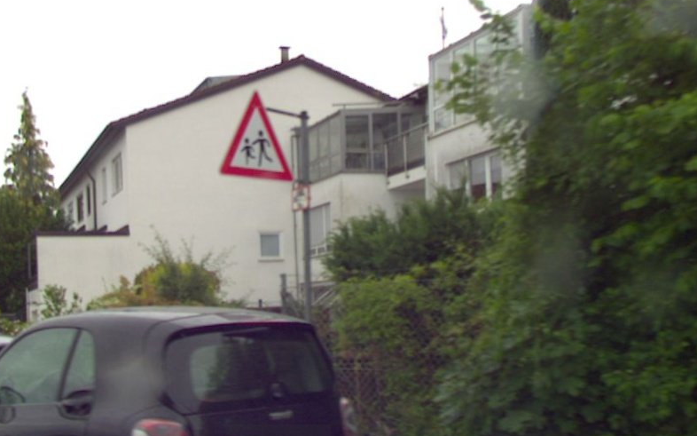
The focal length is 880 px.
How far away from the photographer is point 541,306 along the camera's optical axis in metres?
5.96

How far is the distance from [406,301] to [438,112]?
158 centimetres

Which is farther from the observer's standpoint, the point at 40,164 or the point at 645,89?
the point at 40,164

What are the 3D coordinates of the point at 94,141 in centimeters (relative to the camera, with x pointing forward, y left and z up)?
(2953, 862, 255)

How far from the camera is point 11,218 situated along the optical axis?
31.5 metres

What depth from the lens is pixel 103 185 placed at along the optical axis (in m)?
31.8

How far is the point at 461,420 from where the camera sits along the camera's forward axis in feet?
20.6

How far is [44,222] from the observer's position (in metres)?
32.2

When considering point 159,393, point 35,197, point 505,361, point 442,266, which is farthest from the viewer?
point 35,197

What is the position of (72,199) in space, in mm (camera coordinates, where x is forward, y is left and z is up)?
(39361, 12630, 902)

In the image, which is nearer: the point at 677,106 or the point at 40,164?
the point at 677,106

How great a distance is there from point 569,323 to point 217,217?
24.4 metres

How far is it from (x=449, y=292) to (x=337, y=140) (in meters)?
20.8

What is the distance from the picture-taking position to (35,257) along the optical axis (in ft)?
88.5

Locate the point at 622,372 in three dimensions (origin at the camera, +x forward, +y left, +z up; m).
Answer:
(5.99, -1.75, -0.99)

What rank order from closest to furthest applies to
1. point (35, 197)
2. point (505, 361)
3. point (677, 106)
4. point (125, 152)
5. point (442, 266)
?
point (677, 106)
point (505, 361)
point (442, 266)
point (125, 152)
point (35, 197)

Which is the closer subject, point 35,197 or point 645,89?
point 645,89

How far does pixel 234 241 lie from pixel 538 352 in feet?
79.8

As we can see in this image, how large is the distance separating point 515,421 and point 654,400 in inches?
32.7

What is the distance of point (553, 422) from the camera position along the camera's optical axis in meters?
6.02

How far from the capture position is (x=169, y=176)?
29.2 meters

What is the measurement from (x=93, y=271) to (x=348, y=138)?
1032 cm

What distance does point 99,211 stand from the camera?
3258cm
